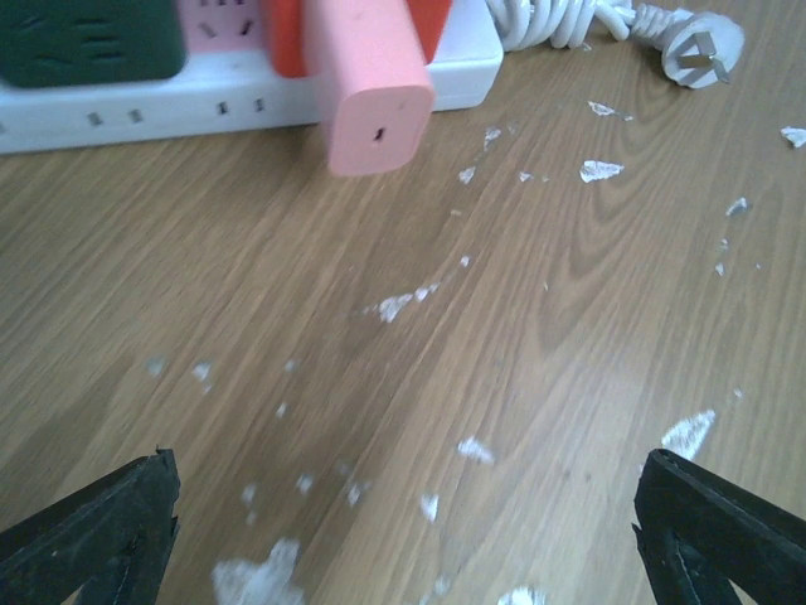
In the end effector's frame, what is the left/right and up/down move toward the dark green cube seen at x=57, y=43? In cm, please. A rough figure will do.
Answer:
Move the gripper 10 centimeters left and 8 centimeters up.
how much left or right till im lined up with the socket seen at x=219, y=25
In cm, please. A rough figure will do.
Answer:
Maybe 6 centimeters left.
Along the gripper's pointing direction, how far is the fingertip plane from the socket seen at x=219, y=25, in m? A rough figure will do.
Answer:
0.12 meters along the approach axis.
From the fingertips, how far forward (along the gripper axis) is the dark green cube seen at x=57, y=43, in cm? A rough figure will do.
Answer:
Close to 8 centimeters.
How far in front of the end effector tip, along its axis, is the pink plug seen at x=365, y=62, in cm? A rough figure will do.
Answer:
It's 6 centimeters.
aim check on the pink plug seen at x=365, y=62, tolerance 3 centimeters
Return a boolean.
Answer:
false
